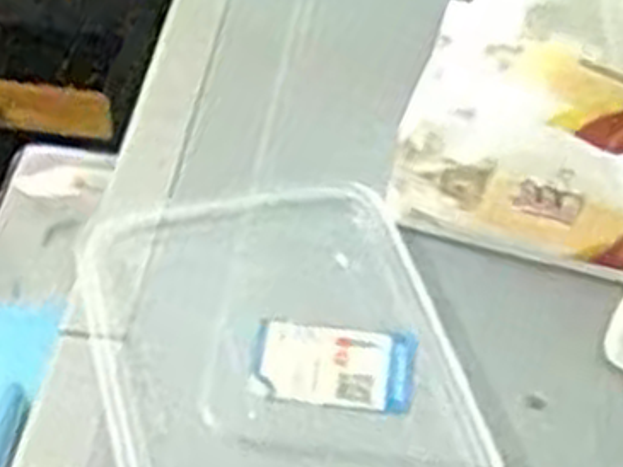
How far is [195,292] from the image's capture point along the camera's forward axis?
0.602 meters

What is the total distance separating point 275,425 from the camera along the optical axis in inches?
21.82

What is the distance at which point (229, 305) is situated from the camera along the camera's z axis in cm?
59.7

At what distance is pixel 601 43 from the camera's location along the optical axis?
1.846ft

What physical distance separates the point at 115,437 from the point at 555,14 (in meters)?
0.255

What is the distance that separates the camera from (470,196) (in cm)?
59.5

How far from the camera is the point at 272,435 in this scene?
0.551 meters

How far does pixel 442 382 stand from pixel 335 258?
3.43 inches

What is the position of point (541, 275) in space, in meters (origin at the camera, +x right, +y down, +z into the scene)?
(0.106, 0.019, 0.611)

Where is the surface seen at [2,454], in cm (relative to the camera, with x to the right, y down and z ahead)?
(-19.0, 13.7, 83.5)

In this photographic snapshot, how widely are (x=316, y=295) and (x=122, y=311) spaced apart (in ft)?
0.282

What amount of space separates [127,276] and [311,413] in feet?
0.359

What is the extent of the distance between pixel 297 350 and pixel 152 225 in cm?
9.6

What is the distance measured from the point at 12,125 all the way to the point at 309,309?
137.1 cm

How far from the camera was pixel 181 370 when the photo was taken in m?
0.570

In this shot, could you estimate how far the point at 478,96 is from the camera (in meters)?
0.589

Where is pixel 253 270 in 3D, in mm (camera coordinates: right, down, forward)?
(-26, 17, 614)

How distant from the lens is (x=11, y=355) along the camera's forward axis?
91.0 cm
